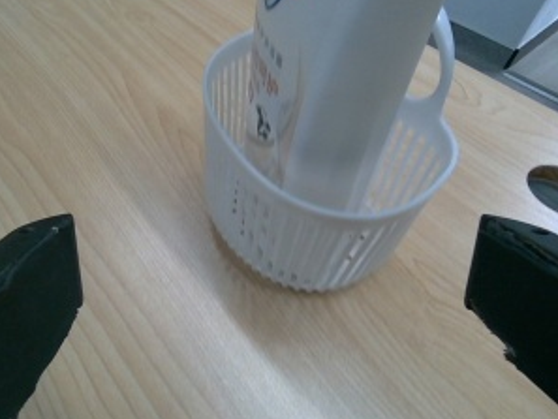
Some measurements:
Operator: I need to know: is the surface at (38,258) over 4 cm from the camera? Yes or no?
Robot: yes
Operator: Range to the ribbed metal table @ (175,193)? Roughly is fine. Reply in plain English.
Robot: I can't see the ribbed metal table here.
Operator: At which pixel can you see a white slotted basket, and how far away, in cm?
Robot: (327,233), 18 cm
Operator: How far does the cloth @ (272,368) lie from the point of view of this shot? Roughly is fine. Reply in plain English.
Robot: I can't tell, because I don't see any cloth.
